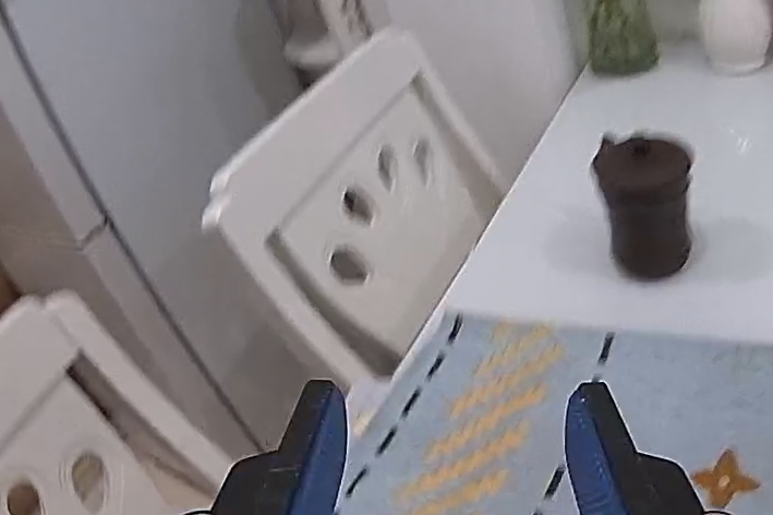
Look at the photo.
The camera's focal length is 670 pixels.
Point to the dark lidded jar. (643, 207)
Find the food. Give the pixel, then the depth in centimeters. This photo doesn't show any food.
